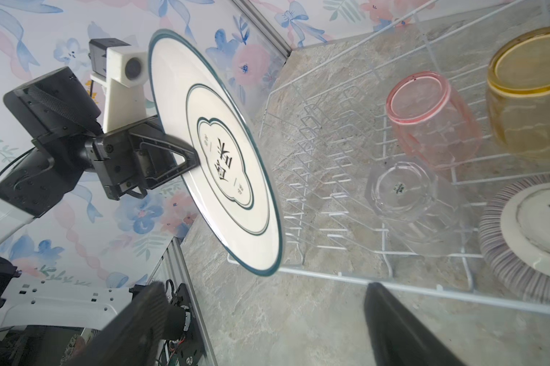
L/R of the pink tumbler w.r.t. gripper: Right
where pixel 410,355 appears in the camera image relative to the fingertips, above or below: Below
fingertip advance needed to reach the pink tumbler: 6.7 inches
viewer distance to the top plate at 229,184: 7.8 inches
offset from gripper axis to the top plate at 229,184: Left: 1.1 inches / down: 0.8 inches
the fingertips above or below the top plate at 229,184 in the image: Below
